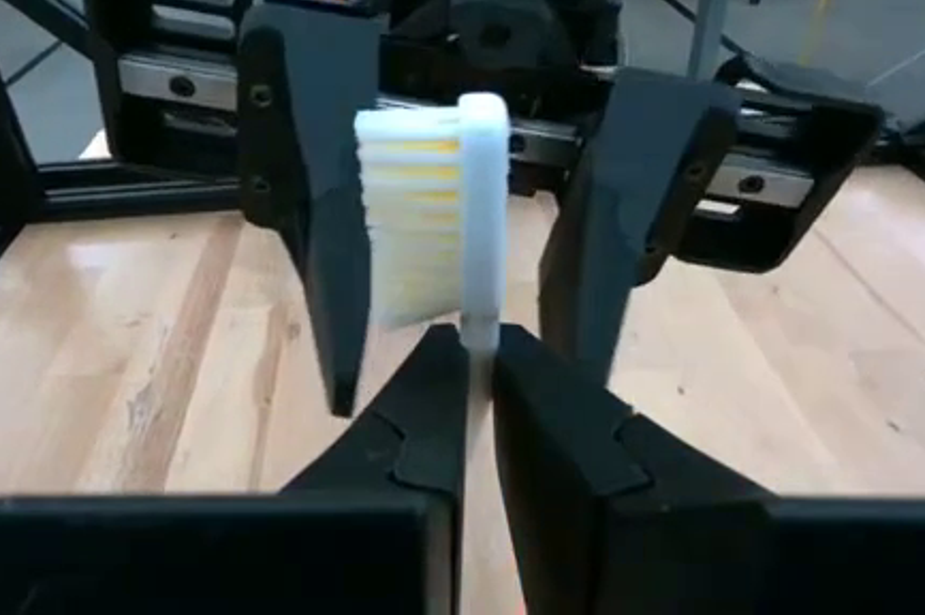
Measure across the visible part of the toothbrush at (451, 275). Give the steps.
Physical size ≈ 1.7 cm
Endpoints: (373, 283), (505, 271)
Size in the image = √((505 − 373)² + (283 − 271)²) = 133 px
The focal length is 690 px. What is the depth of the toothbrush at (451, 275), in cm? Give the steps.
Distance from the camera = focal length × physical size / size in the image = 690 × 1.7 / 133 = 8.8 cm
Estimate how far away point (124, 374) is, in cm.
41.0
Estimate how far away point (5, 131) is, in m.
0.523
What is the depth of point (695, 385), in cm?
37.8
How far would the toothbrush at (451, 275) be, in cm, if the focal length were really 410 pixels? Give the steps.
Distance from the camera = focal length × physical size / size in the image = 410 × 1.7 / 133 = 5.2 cm
